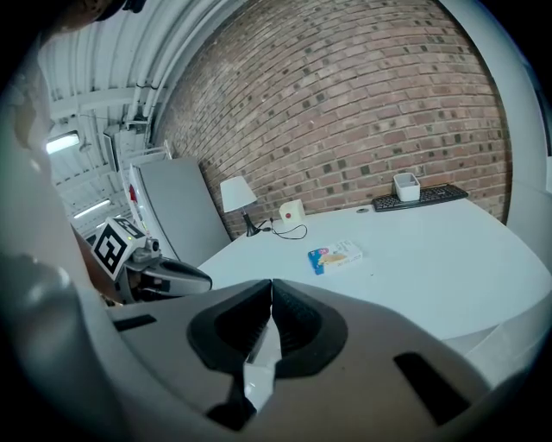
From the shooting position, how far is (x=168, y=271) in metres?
0.162

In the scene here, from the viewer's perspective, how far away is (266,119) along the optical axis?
2.212ft

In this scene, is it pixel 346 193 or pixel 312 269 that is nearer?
pixel 312 269

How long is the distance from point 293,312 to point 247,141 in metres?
0.939

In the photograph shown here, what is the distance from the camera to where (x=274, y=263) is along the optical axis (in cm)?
44.1

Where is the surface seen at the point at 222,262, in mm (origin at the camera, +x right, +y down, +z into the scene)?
(-254, 221, 597)

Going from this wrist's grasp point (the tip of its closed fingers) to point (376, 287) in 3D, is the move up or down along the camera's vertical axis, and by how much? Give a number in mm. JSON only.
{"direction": "down", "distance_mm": 90}

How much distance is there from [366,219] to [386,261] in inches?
10.03

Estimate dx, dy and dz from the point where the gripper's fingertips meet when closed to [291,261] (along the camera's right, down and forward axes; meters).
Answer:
(0.064, 0.092, 0.315)

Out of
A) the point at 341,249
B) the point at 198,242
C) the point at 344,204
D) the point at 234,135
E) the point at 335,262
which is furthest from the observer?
the point at 198,242

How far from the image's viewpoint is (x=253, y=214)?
3.408ft

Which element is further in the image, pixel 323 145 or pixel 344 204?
pixel 344 204

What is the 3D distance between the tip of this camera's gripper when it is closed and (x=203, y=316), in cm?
6.6

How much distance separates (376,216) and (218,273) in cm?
69.8

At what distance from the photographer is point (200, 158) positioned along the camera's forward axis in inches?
43.42

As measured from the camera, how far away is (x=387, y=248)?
284 mm

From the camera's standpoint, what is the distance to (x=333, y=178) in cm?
63.9

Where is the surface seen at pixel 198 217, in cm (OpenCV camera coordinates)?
(-63.3, -0.5, 101.4)

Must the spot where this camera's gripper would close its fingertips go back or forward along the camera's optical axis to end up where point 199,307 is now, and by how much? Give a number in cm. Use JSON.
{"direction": "back", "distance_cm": 5.6}

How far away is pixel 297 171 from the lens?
2.371 ft

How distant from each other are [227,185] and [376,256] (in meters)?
0.732

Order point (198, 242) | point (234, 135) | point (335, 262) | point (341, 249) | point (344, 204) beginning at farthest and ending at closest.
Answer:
point (198, 242), point (234, 135), point (344, 204), point (341, 249), point (335, 262)

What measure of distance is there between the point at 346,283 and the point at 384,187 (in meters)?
0.550

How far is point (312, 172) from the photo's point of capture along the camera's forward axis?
0.682 m

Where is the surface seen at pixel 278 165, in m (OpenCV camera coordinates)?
(0.025, -0.320, 0.765)

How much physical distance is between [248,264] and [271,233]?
26.3cm
